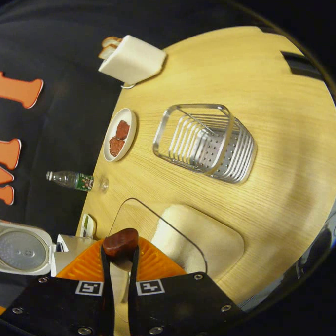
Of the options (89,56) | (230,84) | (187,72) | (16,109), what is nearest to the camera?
(230,84)

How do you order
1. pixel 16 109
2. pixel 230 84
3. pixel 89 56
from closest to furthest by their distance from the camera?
pixel 230 84, pixel 16 109, pixel 89 56

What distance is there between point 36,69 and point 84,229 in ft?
2.856

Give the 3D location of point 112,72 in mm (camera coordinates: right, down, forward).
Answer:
(-155, -367, 414)

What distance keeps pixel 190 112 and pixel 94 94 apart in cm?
52.4

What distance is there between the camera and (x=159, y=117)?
0.384 metres

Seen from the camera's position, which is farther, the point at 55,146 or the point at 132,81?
the point at 55,146

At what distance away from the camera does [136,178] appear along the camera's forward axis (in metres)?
0.410

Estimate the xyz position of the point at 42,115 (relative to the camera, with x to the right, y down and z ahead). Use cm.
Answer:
(-50.7, -26.4, 47.3)

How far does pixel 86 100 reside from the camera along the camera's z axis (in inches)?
22.63

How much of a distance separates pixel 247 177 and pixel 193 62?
32.6cm

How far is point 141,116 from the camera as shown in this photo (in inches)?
17.80

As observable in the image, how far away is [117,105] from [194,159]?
538mm

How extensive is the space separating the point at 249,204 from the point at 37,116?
0.764 m

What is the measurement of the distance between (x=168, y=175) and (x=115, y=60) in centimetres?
38.9

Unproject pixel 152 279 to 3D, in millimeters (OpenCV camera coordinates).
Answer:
(-2, 78, 75)

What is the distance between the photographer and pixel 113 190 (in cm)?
49.4

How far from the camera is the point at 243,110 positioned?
0.218 metres

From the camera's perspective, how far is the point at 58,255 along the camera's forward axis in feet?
0.612

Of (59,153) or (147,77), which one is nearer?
(147,77)

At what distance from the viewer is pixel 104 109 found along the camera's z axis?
0.640 meters

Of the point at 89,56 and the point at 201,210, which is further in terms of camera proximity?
the point at 89,56

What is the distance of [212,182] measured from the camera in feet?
0.798
